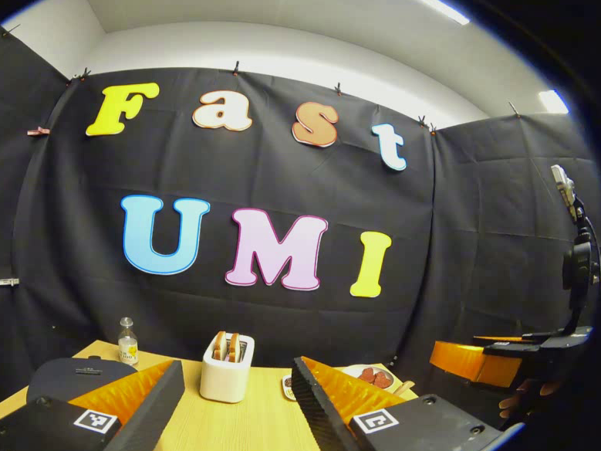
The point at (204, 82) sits 0.865 m from the camera.
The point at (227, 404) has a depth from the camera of 0.487 m.
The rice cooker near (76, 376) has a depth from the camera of 0.231 m.
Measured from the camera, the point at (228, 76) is 0.897 m away.
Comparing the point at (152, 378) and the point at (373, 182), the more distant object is the point at (373, 182).
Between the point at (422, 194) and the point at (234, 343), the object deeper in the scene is the point at (422, 194).
